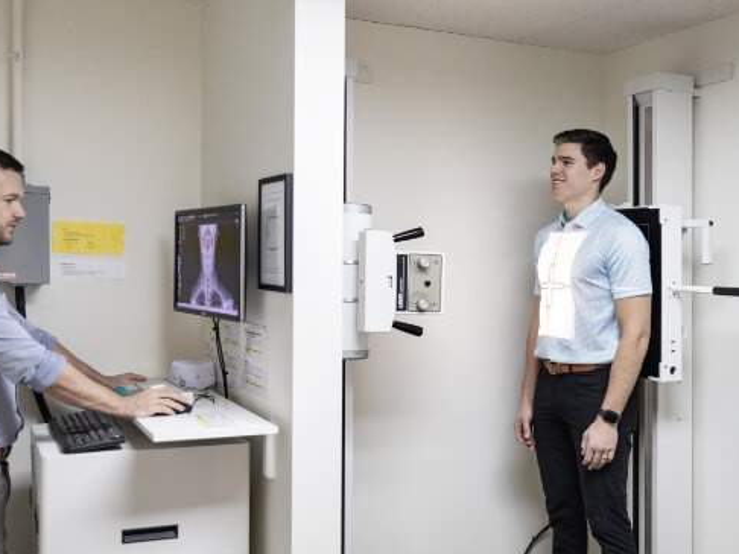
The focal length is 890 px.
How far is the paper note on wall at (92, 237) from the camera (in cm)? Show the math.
Edge pixels: (52, 236), (125, 240)
Real span ≈ 24.4 cm
Apparent span = √((125 - 52)² + (240 - 236)²) = 73 px
Distance from the camera = focal length × real span / apparent span = 890 × 24.4 / 73 = 297.5 cm
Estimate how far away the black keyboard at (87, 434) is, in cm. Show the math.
Edge pixels: (51, 434), (121, 427)
Real span ≈ 19.5 cm
Apparent span = √((121 - 51)² + (434 - 427)²) = 70 px
Distance from the camera = focal length × real span / apparent span = 890 × 19.5 / 70 = 247.9 cm
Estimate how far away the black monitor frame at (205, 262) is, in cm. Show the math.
Edge pixels: (211, 206), (209, 317)
Real span ≈ 32.1 cm
Apparent span = √((211 - 209)² + (317 - 206)²) = 111 px
Distance from the camera = focal length × real span / apparent span = 890 × 32.1 / 111 = 257.4 cm
